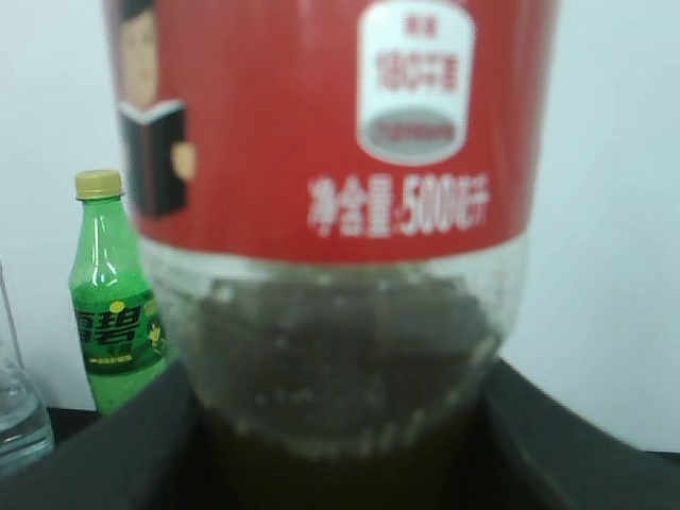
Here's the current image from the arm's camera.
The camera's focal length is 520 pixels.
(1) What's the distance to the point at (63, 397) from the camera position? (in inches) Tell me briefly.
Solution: Depth: 22.1 inches.
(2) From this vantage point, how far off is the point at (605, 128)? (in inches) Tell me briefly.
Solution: About 16.2 inches from the camera.
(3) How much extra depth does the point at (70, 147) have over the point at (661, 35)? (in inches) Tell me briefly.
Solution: The point at (70, 147) is farther by 3.5 inches.
